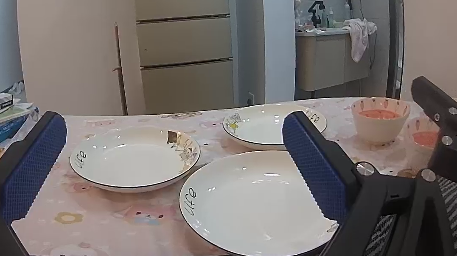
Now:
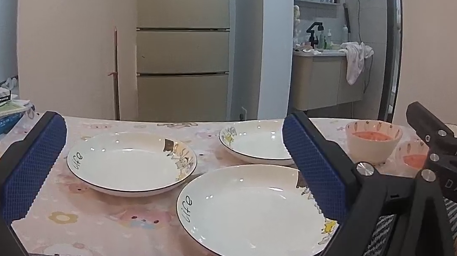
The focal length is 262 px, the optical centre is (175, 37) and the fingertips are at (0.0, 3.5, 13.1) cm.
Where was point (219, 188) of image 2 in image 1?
[221, 178]
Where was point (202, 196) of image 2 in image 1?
[204, 187]
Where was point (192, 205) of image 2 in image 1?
[196, 197]
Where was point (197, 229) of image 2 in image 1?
[200, 223]
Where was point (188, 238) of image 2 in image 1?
[191, 232]
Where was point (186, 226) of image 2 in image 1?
[190, 220]
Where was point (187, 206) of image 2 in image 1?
[191, 199]
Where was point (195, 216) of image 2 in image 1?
[199, 209]
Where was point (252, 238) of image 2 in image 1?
[258, 229]
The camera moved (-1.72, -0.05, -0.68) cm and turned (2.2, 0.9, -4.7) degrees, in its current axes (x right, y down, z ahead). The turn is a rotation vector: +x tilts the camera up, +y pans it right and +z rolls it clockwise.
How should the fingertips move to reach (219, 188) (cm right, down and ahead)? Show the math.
In image 1: (221, 178)
Lens distortion: too large to triangulate
Depth by eye ≈ 32.1 cm
Right of the camera ≈ 6.2 cm
Down from the camera ≈ 21.3 cm
From the fingertips = (right, down, depth) - fingertips = (6.2, 21.3, 32.1) - (0.0, 3.5, 13.1) = (6.2, 17.8, 19.0) cm
If I closed now, would that point be between the fingertips? no
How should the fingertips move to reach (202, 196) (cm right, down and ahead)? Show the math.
In image 1: (204, 187)
Lens distortion: significant, but it mostly cancels in the depth
Corrected for the turn = (204, 187) rotated by (-2.2, -0.9, 4.7) degrees = (187, 202)
Shift in x = 187 - 202 = -15 px
Pixels from centre = 187 - 175 = 12 px
Depth = (focal length × move right - pixels from centre × move ahead) / shift = (262 × (-1.72) - 12 × (-0.68)) / (-15) = (-450.64 - (-8.16)) / (-15) = -442.48 / (-15) = 29.5 cm
Right of the camera ≈ 3.5 cm
Down from the camera ≈ 20.8 cm
From the fingertips = (right, down, depth) - fingertips = (3.5, 20.8, 29.5) - (0.0, 3.5, 13.1) = (3.5, 17.3, 16.4) cm
If I closed now, would that point be between the fingertips? no
